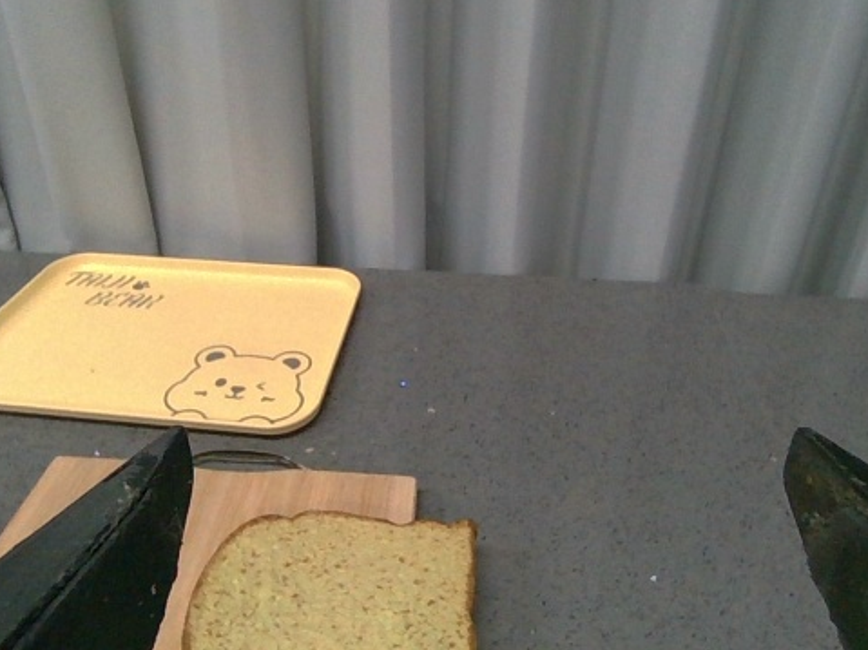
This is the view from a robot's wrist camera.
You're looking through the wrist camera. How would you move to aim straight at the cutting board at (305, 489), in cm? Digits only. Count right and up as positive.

-7.7, -27.0

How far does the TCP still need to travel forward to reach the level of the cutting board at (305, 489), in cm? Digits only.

25.2

